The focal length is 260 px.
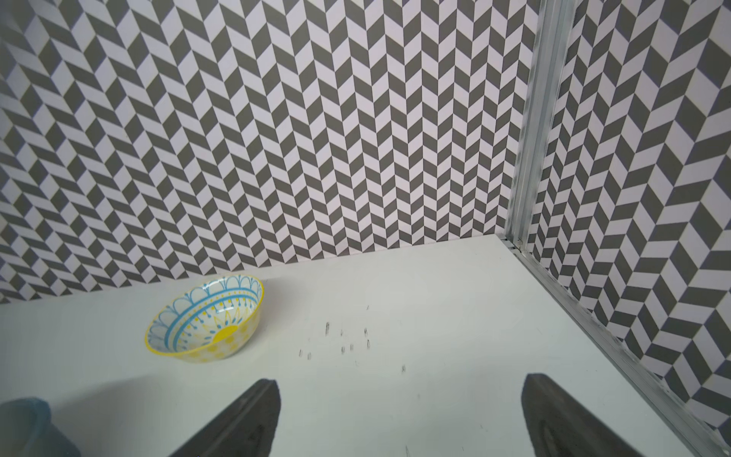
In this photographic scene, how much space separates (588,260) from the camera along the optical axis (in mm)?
378

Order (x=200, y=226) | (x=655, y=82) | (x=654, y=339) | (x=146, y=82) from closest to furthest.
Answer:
(x=655, y=82)
(x=654, y=339)
(x=146, y=82)
(x=200, y=226)

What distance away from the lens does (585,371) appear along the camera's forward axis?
0.262 metres

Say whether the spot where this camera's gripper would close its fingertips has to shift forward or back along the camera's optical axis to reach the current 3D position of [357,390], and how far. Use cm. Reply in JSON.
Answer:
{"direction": "forward", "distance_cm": 16.8}

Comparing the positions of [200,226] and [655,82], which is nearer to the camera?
[655,82]

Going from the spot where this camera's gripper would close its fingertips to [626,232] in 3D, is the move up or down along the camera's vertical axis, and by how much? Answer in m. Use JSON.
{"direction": "up", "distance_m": 0.058}

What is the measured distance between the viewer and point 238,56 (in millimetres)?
347

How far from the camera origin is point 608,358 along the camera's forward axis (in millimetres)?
287

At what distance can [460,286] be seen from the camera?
0.380m

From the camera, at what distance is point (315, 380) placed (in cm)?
27.6

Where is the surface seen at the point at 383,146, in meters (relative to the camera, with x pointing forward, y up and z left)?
(0.424, 0.142, -0.004)

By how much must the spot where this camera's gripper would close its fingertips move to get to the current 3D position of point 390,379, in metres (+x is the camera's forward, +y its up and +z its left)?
(0.175, -0.089, -0.008)

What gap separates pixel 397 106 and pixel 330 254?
273 millimetres

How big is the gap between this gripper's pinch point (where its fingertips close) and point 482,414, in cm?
19.5

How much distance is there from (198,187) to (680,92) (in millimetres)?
613

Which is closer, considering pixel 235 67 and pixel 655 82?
pixel 655 82

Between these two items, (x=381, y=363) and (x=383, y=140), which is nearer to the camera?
(x=381, y=363)

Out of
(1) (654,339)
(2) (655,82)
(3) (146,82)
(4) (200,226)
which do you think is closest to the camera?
(2) (655,82)

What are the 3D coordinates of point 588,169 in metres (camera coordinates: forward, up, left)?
(0.362, 0.091, -0.293)

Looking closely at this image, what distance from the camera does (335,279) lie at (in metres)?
0.419

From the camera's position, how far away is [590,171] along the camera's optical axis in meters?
0.359

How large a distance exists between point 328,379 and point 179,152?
38.3 cm

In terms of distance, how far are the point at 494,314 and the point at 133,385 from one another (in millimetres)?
439

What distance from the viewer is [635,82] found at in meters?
0.284

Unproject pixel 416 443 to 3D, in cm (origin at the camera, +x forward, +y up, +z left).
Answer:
(22.1, -16.6, -3.0)

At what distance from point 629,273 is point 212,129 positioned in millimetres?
600

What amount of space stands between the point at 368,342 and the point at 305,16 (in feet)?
1.319
